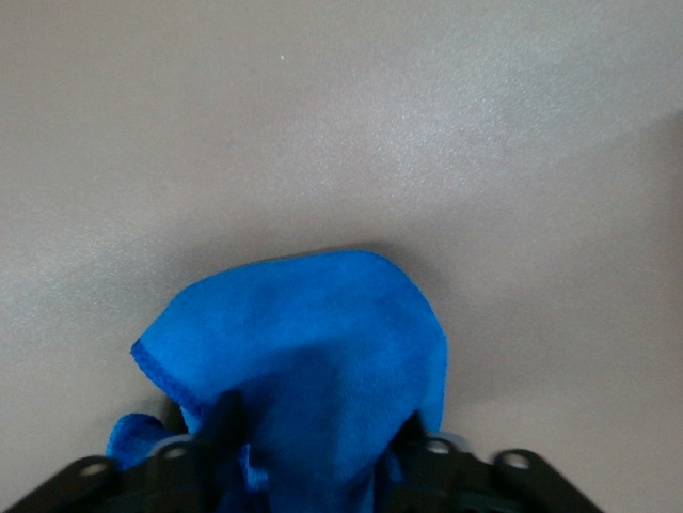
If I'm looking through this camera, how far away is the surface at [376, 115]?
143 mm
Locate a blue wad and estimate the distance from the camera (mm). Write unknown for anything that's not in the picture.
[310, 321], 134 mm
